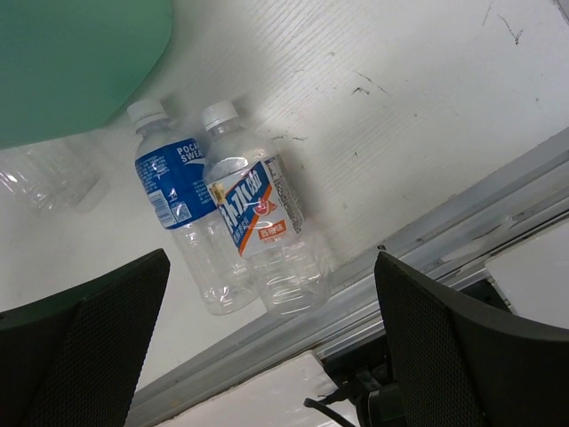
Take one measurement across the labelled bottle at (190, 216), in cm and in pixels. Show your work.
Actual size ~ 20.7 cm
Edges: (144, 100), (229, 312)
Size in pixels = sqrt((229 - 144)**2 + (312 - 100)**2) = 228 px
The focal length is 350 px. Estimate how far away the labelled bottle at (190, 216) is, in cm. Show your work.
Distance = focal length * actual size / size in pixels = 350 * 20.7 / 228 = 31.8 cm
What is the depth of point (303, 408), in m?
0.421
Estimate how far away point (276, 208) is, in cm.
28.8
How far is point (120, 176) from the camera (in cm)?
37.8
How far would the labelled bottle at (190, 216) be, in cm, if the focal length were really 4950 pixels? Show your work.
Distance = focal length * actual size / size in pixels = 4950 * 20.7 / 228 = 449.4 cm
